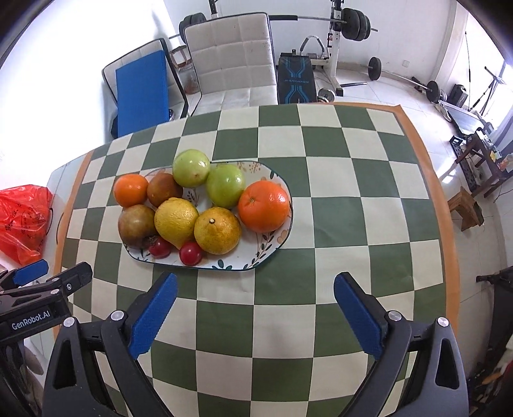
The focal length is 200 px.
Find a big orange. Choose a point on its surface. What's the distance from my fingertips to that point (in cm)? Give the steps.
Where the fingertips would meet: pixel (256, 272), depth ~ 12.9 cm
Big orange: pixel (262, 206), depth ~ 21.9 cm
Ahead = object depth - fingertip depth = 21.9 - 12.9 = 9.0 cm
Right of the fingertips ~ 0.8 cm
Down from the fingertips ~ -4.9 cm
Total distance = sqrt(ahead**2 + right**2 + down**2) = sqrt(9.0**2 + 0.8**2 + (-4.9)**2) = 10.3 cm
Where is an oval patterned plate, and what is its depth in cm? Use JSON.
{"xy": [255, 248], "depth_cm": 24.9}
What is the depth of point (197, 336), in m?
0.226
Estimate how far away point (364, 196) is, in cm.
26.7
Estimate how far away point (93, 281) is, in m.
0.271
